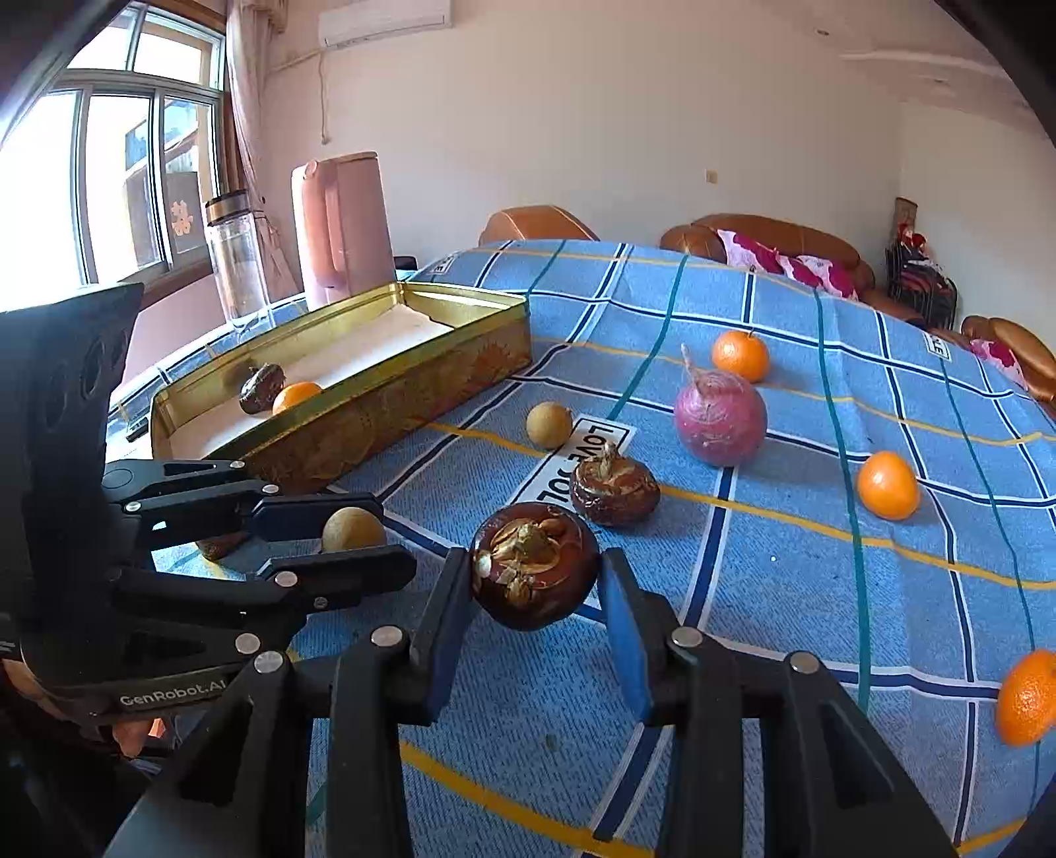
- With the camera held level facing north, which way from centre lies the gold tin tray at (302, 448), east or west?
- West.
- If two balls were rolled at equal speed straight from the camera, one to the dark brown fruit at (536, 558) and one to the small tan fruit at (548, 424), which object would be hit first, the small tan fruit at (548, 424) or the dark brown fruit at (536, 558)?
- The dark brown fruit.
